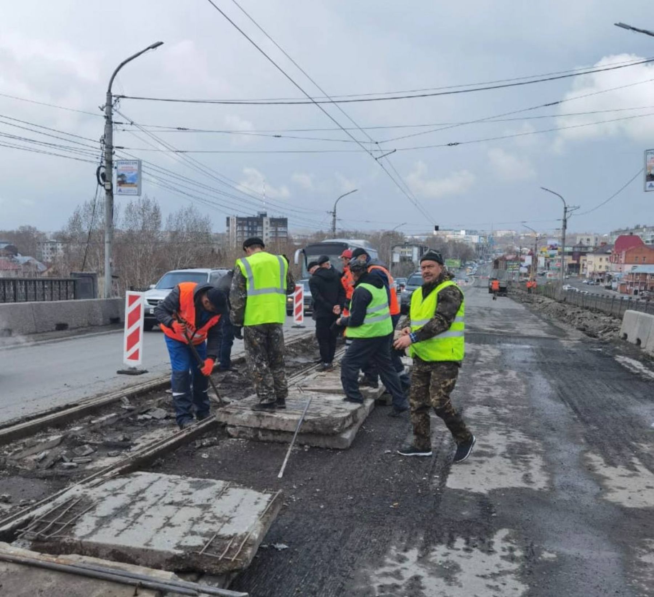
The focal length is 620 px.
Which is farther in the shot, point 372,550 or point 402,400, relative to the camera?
point 402,400

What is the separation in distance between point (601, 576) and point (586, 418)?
448cm

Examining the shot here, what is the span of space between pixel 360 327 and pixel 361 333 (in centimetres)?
7

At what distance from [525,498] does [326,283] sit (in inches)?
233

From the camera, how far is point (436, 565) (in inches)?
141

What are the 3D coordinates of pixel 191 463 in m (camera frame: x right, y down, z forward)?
(-1.16, 1.41, 5.34)

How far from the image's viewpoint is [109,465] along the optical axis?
207 inches

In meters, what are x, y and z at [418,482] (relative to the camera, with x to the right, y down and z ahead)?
(0.74, 1.48, 5.04)

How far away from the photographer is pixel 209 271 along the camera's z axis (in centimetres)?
1816

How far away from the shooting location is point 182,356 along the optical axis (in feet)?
21.3

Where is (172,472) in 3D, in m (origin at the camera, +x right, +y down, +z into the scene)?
(-1.26, 1.42, 5.08)

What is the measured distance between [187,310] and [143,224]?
56.2 metres

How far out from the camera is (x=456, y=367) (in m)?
5.48

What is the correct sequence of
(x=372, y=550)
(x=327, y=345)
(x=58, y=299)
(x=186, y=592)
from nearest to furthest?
(x=186, y=592) → (x=372, y=550) → (x=327, y=345) → (x=58, y=299)

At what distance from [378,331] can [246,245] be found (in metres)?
1.71

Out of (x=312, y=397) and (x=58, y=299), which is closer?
(x=312, y=397)

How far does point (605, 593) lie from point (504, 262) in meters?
77.7

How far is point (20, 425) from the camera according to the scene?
6.30 metres

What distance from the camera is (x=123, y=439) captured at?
614 cm

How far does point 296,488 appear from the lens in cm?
480

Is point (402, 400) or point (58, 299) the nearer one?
point (402, 400)

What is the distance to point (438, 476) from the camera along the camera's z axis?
5.20 m

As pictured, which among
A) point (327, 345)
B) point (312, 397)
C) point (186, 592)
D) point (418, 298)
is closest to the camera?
point (186, 592)
